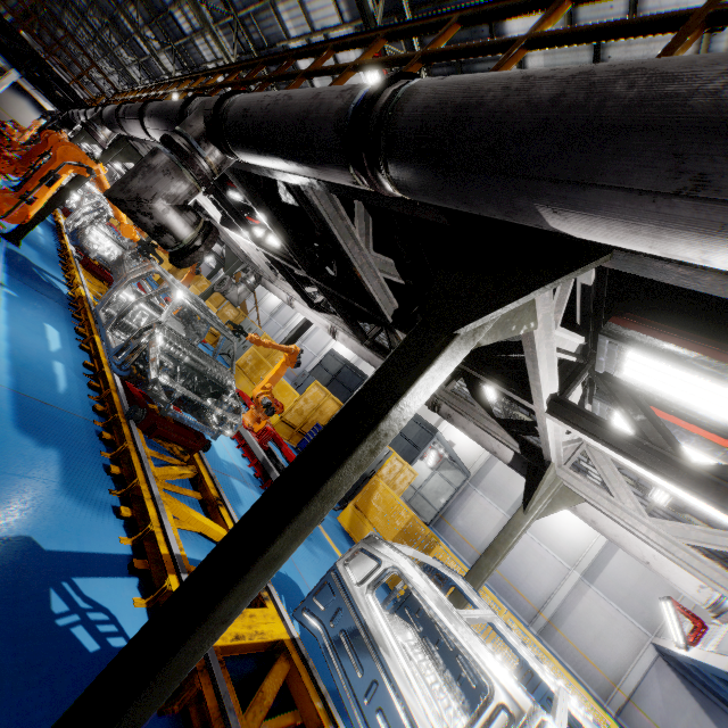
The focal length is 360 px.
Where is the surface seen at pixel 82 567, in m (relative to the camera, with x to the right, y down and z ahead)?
(-2.19, 1.58, 2.84)

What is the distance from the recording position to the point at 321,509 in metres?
1.45

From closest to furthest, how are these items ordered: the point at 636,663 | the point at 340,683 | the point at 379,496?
the point at 340,683 < the point at 379,496 < the point at 636,663

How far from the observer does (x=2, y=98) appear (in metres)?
33.2

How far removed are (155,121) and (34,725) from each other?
5.56 meters

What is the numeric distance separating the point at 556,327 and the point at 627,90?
163cm

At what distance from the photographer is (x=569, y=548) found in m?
21.6

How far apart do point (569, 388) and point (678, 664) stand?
23.9 meters

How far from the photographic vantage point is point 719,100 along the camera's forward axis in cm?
83

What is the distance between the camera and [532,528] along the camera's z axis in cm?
2292

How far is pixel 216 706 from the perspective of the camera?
2459 mm

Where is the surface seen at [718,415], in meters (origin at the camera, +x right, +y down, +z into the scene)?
(2.30, 0.34, 2.37)

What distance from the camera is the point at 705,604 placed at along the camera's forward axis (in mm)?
3688

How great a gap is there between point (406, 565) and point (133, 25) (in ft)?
75.5

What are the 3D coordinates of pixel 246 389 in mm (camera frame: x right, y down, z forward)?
(-4379, 952, 13539)

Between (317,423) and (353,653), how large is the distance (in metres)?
10.7

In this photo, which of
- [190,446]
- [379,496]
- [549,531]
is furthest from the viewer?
[549,531]

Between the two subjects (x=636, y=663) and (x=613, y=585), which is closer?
(x=636, y=663)

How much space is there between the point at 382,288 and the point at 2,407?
13.2 ft

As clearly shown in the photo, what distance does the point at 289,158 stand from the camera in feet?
7.73

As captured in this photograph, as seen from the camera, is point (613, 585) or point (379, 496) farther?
point (613, 585)

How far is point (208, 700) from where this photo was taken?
8.06ft

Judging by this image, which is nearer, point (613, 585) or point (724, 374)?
point (724, 374)
